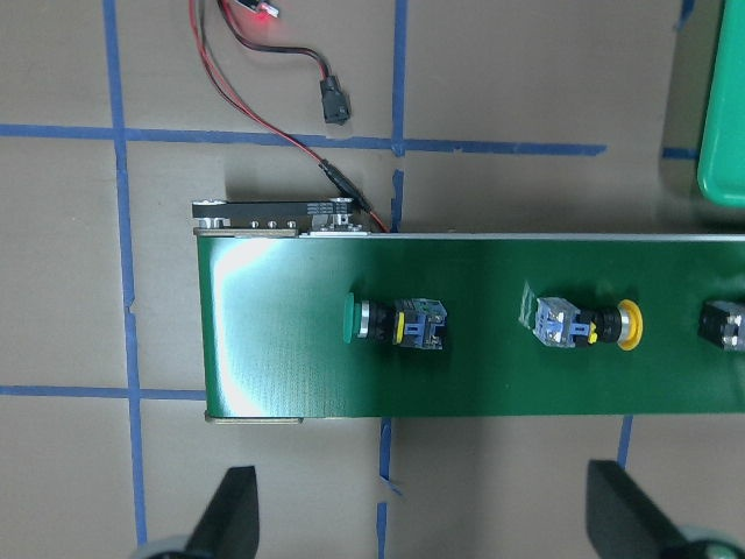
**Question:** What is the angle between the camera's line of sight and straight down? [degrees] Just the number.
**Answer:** 12

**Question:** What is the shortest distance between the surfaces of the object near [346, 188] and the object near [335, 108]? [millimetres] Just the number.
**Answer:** 31

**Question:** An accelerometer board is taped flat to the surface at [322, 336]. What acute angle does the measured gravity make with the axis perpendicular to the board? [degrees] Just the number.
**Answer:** 0

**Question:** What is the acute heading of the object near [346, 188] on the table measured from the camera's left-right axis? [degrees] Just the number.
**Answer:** 45

